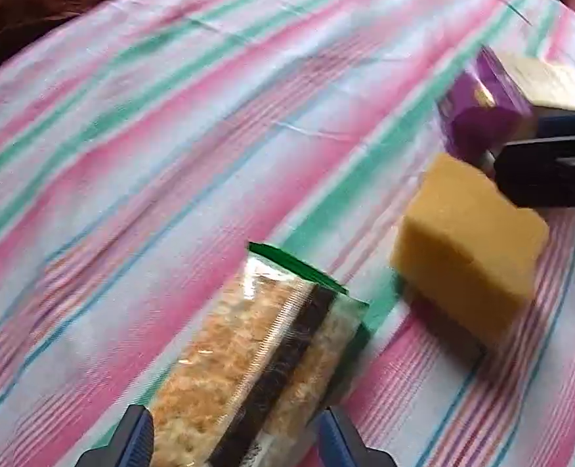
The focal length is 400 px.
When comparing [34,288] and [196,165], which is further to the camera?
[196,165]

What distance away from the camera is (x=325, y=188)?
7.92 inches

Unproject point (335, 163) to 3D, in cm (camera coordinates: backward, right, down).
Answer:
(-21.1, 2.6, -3.7)

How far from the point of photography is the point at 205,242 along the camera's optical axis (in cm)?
17.9

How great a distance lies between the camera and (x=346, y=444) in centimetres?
8.9

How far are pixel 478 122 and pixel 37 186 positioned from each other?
0.783 ft

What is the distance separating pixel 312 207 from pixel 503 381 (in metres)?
0.120

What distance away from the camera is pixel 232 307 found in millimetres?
146

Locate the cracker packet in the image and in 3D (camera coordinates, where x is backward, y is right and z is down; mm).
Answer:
[253, 389], at (-126, -11, 51)

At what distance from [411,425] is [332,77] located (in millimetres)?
209

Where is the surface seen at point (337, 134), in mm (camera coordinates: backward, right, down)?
(-223, 29, -56)

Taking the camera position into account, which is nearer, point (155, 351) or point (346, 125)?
point (155, 351)

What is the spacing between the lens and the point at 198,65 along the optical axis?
25.1cm

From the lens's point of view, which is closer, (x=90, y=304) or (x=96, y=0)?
(x=90, y=304)

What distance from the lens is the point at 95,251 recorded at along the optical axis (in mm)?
172

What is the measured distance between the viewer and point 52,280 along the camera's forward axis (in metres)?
0.162

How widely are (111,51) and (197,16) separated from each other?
0.076m

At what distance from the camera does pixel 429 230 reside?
14.7 cm
